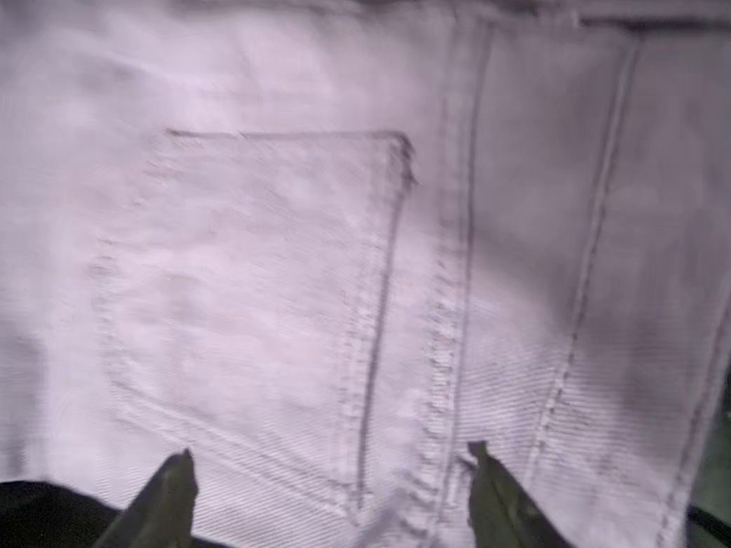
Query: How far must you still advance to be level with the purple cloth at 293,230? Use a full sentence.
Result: The axial distance from the jaws to the purple cloth at 293,230 is 9.6 cm.
